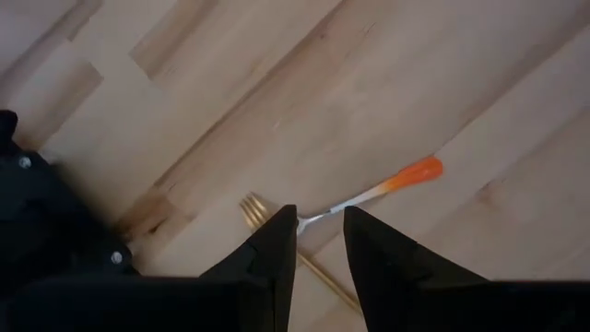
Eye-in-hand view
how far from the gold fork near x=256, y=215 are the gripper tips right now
My estimate: 15.5 cm.
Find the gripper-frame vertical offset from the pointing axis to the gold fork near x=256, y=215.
It's 7.0 cm down.
